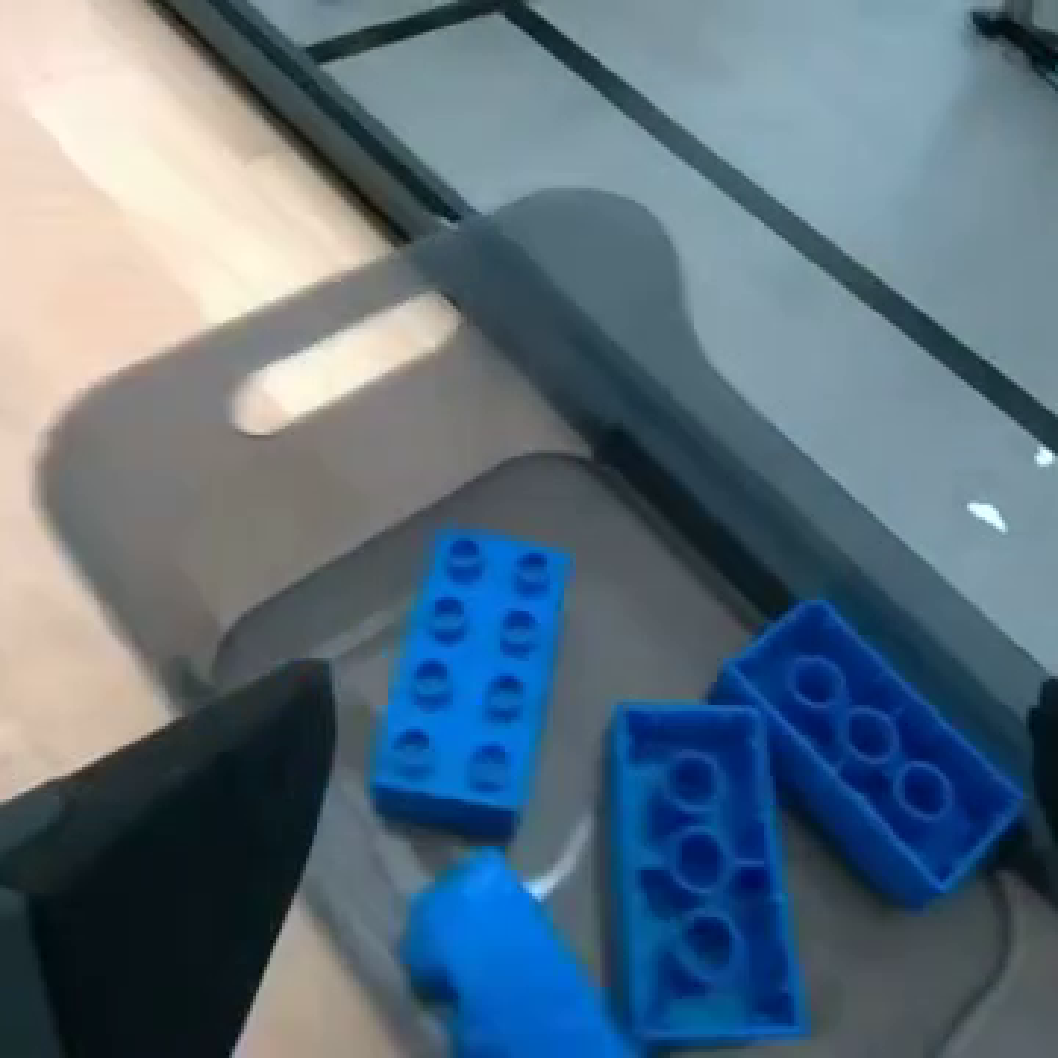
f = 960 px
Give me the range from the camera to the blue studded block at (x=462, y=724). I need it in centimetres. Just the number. 19.4
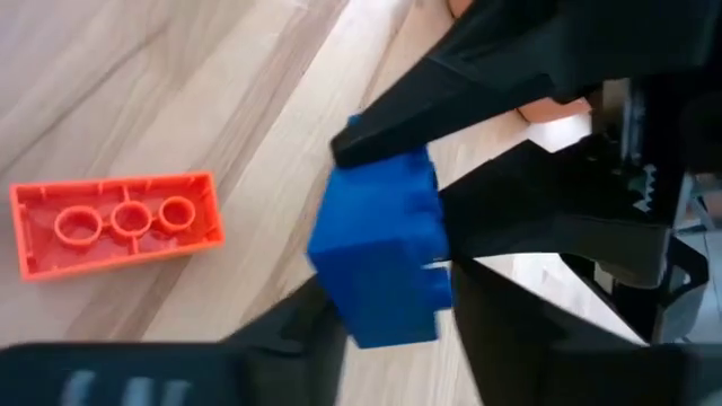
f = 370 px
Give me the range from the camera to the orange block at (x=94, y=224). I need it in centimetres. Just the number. 13.2
